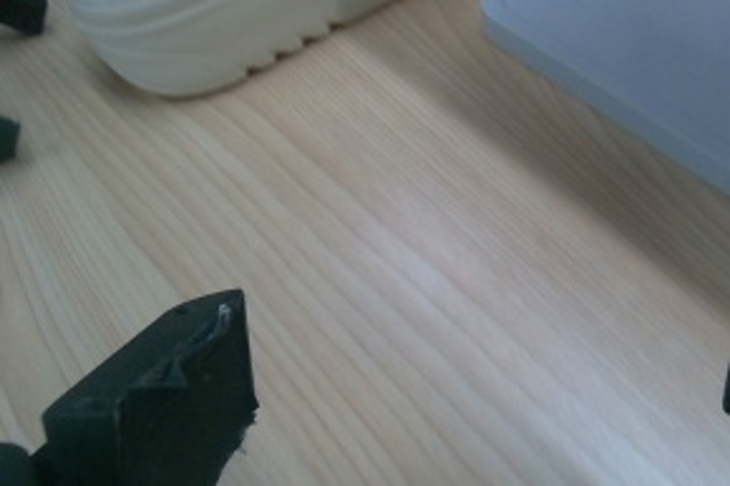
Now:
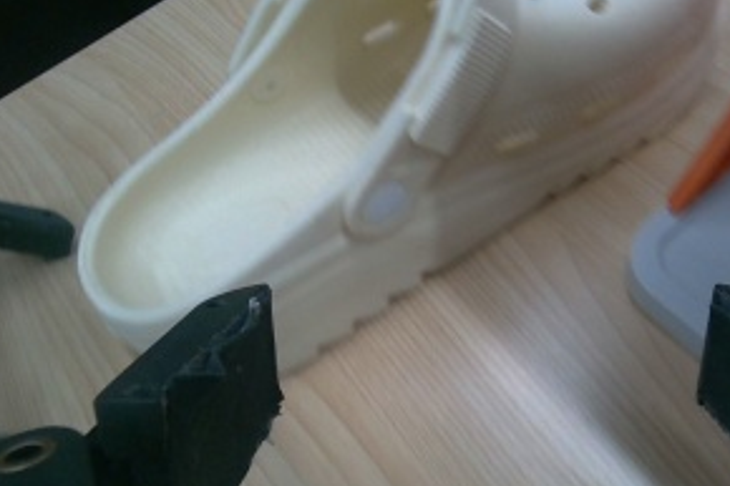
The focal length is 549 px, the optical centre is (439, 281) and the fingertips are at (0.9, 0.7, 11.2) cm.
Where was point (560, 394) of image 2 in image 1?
[438, 101]
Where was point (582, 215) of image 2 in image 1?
out of view
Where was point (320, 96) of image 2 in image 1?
out of view
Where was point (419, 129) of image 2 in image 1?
out of view
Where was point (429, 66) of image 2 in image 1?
out of view
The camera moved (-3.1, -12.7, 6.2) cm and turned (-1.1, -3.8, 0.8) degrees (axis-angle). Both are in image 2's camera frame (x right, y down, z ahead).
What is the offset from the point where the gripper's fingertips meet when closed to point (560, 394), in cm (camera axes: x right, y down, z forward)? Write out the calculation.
Match in image 1: (438, 101)
Lens distortion: small
Corrected for the turn = (438, 101) rotated by (1.1, 3.8, -0.8) degrees = (472, 89)
Disparity in y = 89 − 394 = -305 px
Pixels from centre = 89 − 281 = -192 px
Depth = (focal length × move down − pixels from centre × move ahead) / disparity = (549 × (-12.7) − (-192) × 6.2) / (-305) = (-6972.3 − (-1190.4)) / (-305) = -5781.9 / (-305) = 19.0 cm
Right of the camera = (x − centre x) × depth / focal length = (560 − 439) × 19.0 / 549 = 4.2 cm
Down from the camera = (y − centre y) × depth / focal length = (394 − 281) × 19.0 / 549 = 3.9 cm
Offset = (right, down, depth) − fingertips = (4.2, 3.9, 19.0) − (0.9, 0.7, 11.2) = (3.3, 3.2, 7.8) cm
Between the fingers? no
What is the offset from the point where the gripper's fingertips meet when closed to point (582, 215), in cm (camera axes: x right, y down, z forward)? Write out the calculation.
Match in image 1: out of view, so can't triangulate
Depth ≈ 21.0 cm
Right of the camera = (x − centre x) × depth / focal length = (582 − 439) × 21.0 / 549 = 5.5 cm
Down from the camera = (y − centre y) × depth / focal length = (215 − 281) × 21.0 / 549 = -2.5 cm
Offset = (right, down, depth) − fingertips = (5.5, -2.5, 21.0) − (0.9, 0.7, 11.2) = (4.6, -3.2, 9.8) cm
Between the fingers? no
